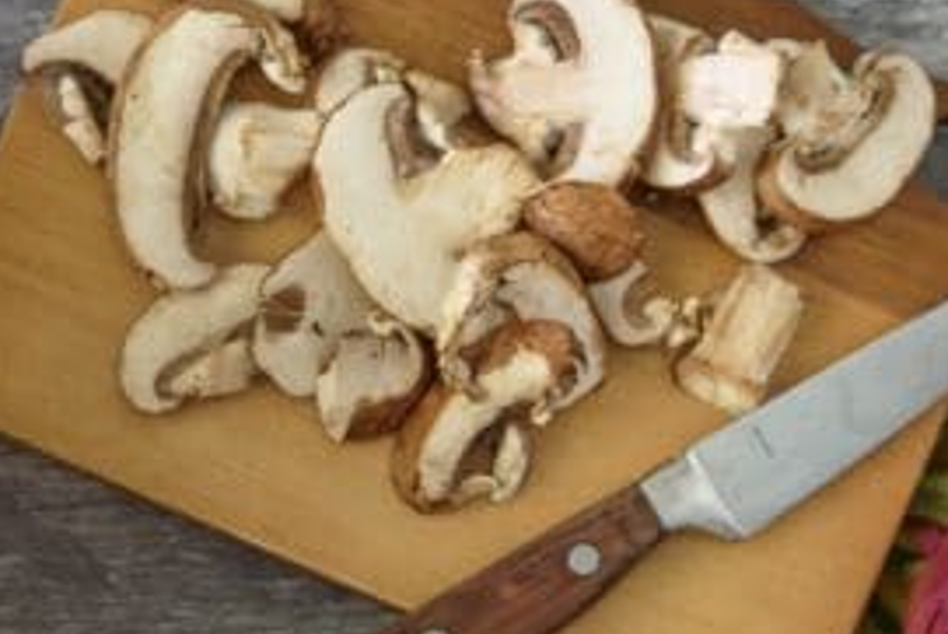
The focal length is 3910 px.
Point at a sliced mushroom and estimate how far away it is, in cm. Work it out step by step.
Position in the image: (173, 134)
Opposite edges: (148, 271), (197, 8)
Span in the image = √((197 - 148)² + (271 - 8)²) = 268 px
Physical span ≈ 5.2 cm
Distance = focal length · physical span / span in the image = 3910 · 5.2 / 268 = 75.9 cm
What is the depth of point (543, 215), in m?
0.752
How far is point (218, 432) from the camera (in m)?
0.767
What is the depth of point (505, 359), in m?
0.746
